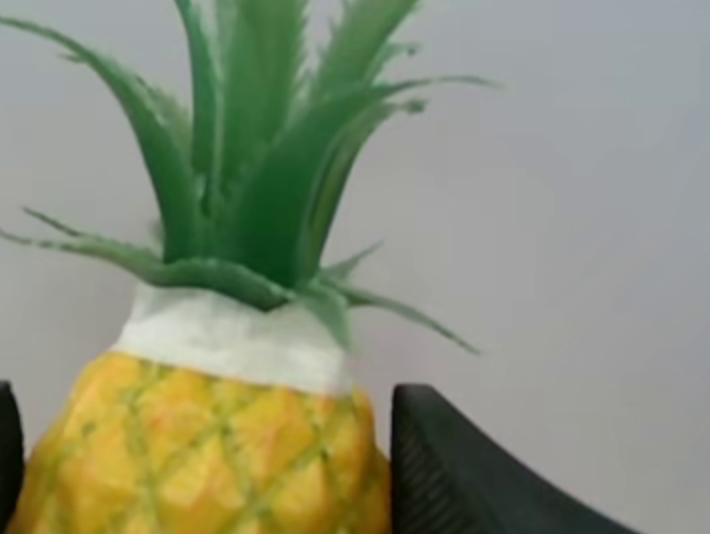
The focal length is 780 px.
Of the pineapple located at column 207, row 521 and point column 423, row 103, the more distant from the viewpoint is point column 423, row 103.
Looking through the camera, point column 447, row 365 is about 0.387 m away.
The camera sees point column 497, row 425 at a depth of 0.410 m.
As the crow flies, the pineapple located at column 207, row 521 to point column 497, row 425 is 0.332 m.
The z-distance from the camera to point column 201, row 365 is 0.106 m.
